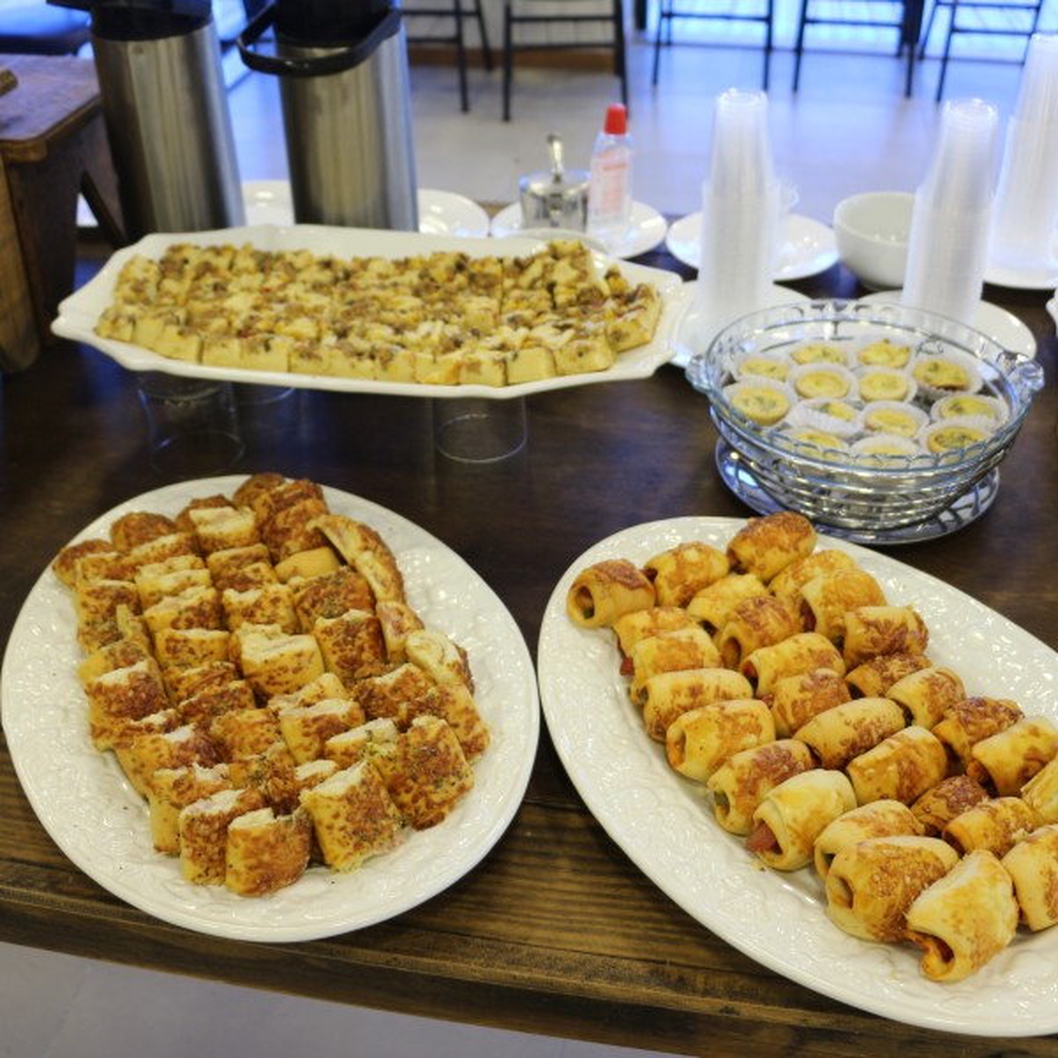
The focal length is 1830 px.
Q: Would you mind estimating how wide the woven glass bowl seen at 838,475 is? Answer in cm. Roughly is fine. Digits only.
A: 20
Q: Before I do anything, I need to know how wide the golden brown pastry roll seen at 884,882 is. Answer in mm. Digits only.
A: 66
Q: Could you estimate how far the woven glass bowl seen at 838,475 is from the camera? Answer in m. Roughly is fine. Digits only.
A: 1.09
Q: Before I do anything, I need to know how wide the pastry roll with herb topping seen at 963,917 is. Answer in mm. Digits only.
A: 48
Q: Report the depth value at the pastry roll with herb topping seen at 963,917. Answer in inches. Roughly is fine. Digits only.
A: 34
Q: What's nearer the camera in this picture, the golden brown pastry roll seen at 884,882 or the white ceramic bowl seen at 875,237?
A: golden brown pastry roll
